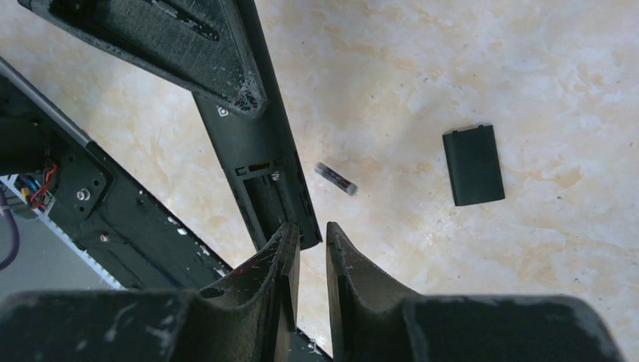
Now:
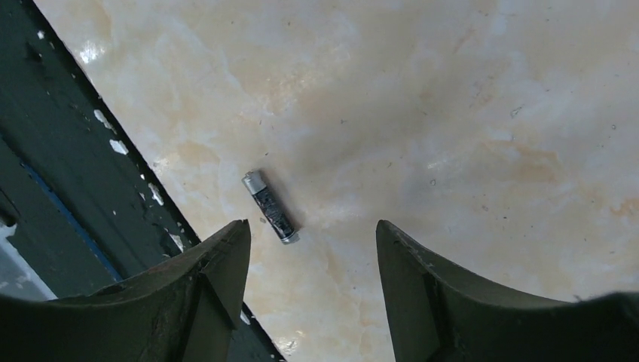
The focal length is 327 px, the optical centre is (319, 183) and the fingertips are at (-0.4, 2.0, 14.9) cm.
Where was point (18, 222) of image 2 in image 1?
[142, 289]
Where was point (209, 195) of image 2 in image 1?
[229, 241]
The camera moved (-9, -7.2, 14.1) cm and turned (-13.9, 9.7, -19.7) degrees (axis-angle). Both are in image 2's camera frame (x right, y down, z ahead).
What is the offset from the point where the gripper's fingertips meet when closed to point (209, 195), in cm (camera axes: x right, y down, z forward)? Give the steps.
Match in image 1: (229, 241)
Lens distortion: small
Without the rotation = (229, 241) rotated by (13.9, -9.7, 19.7) degrees = (165, 118)
Shift in y = 118 - 195 = -77 px
Pixels from centre = 118 - 183 = -65 px
Depth = (focal length * move down - pixels from centre * move ahead) / shift = (327 * (-7.2) - (-65) * 14.1) / (-77) = (-2354.4 - (-916.5)) / (-77) = -1437.9 / (-77) = 18.7 cm
Right of the camera = (x - centre x) * depth / focal length = (209 - 319) * 18.7 / 327 = -6.3 cm
Down from the camera = (y - centre y) * depth / focal length = (195 - 183) * 18.7 / 327 = 0.7 cm
Offset = (right, down, depth) - fingertips = (-6.3, 0.7, 18.7) - (-0.4, 2.0, 14.9) = (-5.9, -1.3, 3.8) cm
Would the fingertips close on that exact spot? no
